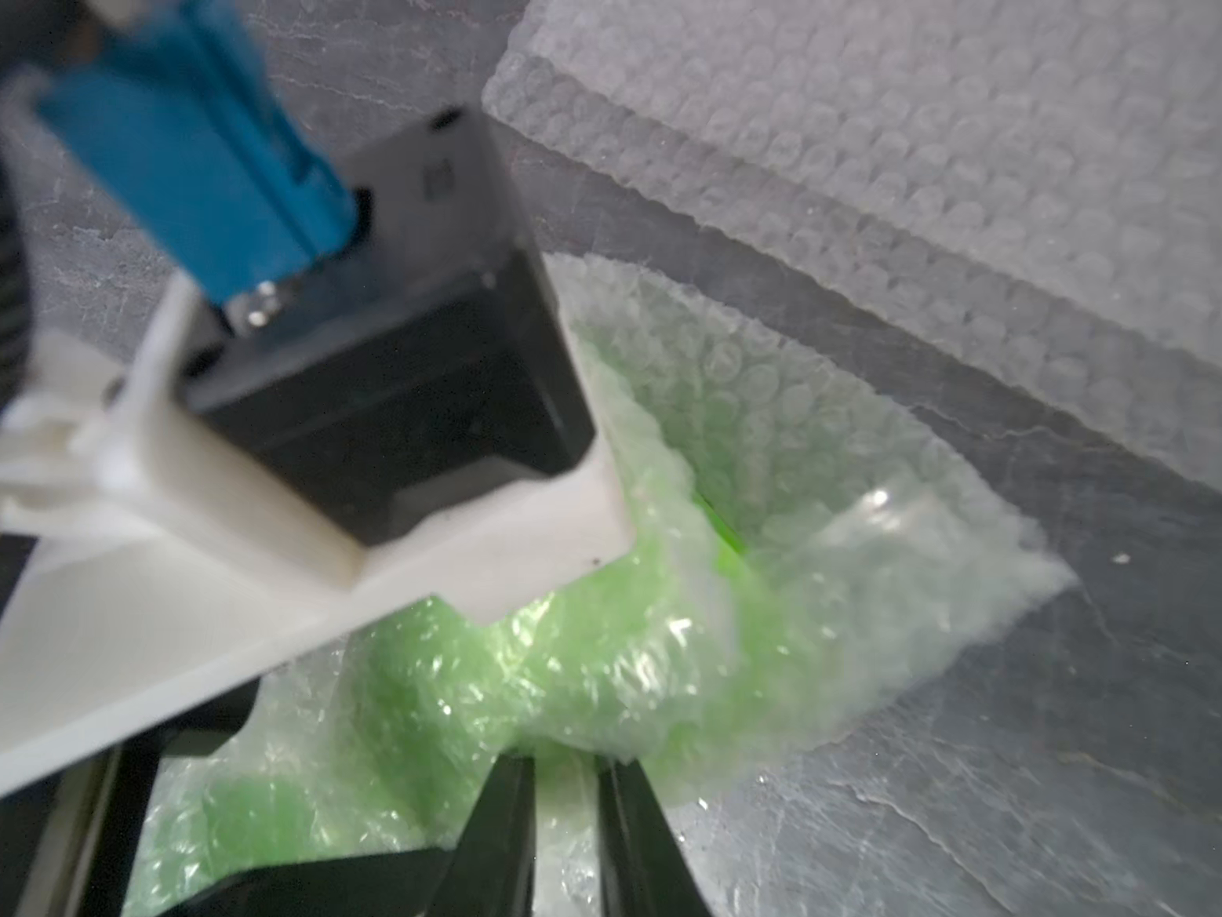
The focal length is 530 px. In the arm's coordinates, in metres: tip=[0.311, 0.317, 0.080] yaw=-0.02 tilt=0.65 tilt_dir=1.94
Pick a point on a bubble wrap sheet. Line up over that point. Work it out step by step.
Bubble wrap sheet: at (1043, 174)
Where the gripper would land: (569, 769)
Gap right in the picture ~ 0.110 m
Gap up in the picture ~ 0.125 m
Picture right, in the arm's axes = (cos(yaw), sin(yaw)) = (cos(-0.02), sin(-0.02)) = (1.000, -0.020)
Picture up, in the arm's axes = (-sin(yaw), cos(yaw)) = (0.020, 1.000)
Move = gap right * picture right + gap up * picture up = 0.110 * (1.000, -0.020) + 0.125 * (0.020, 1.000) = (0.113, 0.123) m
New position = tip + move = (0.311, 0.317) + (0.113, 0.123) = (0.424, 0.440) m
Length of the move = sqrt(0.113**2 + 0.123**2) = 0.167 m
Already lined up (within 0.02 m)? 0.167 >= 0.02, so no
